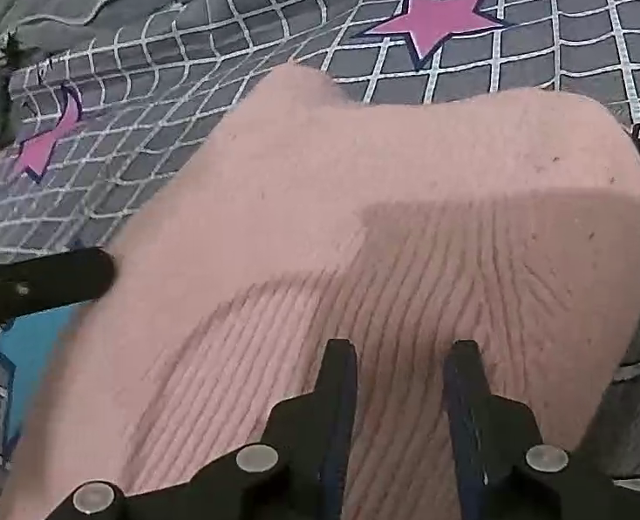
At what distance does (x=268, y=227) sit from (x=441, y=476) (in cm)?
11.5

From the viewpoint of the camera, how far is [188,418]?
0.145 metres

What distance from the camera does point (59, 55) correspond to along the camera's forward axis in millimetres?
587

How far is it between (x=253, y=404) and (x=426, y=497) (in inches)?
2.11

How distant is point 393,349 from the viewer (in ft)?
0.459

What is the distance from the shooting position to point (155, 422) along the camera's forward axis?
0.148 meters

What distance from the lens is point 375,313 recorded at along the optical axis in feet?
0.497

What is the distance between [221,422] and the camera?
0.459 ft

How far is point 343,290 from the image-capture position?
0.532ft

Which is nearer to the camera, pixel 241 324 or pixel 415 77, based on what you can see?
pixel 241 324

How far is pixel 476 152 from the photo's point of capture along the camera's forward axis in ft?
0.594

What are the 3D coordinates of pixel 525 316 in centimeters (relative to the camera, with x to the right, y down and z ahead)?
(5.2, 1.5, 13.1)

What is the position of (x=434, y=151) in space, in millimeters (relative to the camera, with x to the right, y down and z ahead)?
(42, -40, 192)

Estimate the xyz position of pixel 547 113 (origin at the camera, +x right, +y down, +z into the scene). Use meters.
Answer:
(0.081, -0.052, 0.175)

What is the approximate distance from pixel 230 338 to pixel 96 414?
53mm

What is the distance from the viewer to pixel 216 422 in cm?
14.1

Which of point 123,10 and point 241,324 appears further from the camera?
point 123,10

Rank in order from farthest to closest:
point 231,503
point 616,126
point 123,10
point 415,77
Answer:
point 123,10 > point 415,77 > point 616,126 > point 231,503

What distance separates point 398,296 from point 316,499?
0.082 meters

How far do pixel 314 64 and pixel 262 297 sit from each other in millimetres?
278

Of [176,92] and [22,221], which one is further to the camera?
[176,92]

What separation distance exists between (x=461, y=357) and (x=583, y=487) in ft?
0.160

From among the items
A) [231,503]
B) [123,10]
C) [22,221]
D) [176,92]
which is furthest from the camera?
[123,10]
